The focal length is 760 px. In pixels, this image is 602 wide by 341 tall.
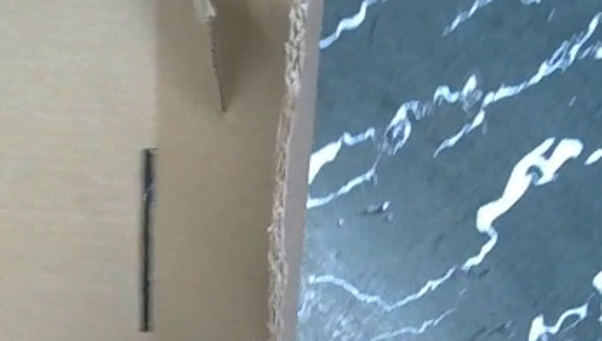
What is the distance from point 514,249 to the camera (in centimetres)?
28.9

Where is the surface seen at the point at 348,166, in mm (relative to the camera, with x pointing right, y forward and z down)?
(18, 290, -1)

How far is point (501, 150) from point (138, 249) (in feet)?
0.497

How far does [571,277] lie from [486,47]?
0.096 meters

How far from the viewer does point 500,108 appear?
299mm

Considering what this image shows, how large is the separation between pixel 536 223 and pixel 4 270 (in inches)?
7.57

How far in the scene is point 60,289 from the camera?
216mm

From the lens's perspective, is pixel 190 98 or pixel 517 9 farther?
pixel 517 9

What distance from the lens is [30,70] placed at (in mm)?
219

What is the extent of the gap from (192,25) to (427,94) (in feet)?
0.372

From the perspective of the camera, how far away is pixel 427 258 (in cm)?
28.5

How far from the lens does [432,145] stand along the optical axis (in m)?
0.294

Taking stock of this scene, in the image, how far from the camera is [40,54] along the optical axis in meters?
0.219

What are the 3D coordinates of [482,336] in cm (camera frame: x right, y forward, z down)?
(6.9, 28.1, 6.3)

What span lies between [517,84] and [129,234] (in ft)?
0.549

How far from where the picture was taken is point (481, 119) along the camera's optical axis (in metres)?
0.298

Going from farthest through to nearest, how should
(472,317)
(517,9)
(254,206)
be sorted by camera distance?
1. (517,9)
2. (472,317)
3. (254,206)

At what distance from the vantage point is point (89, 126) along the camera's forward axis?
0.714ft

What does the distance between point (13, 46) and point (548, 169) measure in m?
0.197

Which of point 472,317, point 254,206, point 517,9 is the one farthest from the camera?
point 517,9

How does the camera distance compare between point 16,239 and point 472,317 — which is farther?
point 472,317

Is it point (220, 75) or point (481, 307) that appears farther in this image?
point (481, 307)

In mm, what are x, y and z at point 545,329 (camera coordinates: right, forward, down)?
(94, 283, 61)
